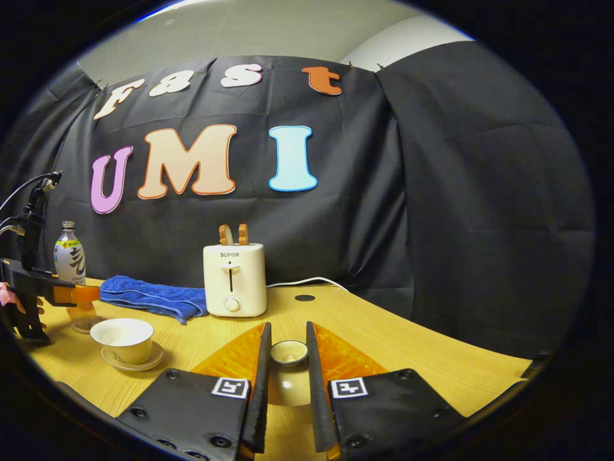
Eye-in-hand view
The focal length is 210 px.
From the lens, the tabletop near 393,358 is about 0.21 metres away.
Of the lid near 289,353 and the toaster near 235,280, the shallower in depth is the lid.
Between the towel near 151,299 and the backdrop near 457,192, the more distant from the lens is the backdrop.
Pixel 197,227 appears at a camera distance of 0.66 metres.
